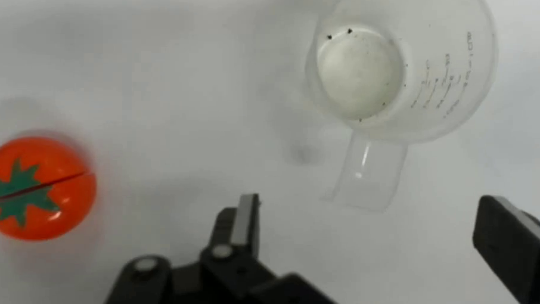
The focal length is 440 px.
the spot at (414, 177) / the toy tomato located at (37, 190) distance: 233mm.
range to the toy tomato located at (37, 190): 248mm.
the spot at (246, 175) range from camera: 292mm.
the spot at (53, 219) range from camera: 253mm.
the spot at (425, 14) distance from the spot at (137, 16): 187mm.
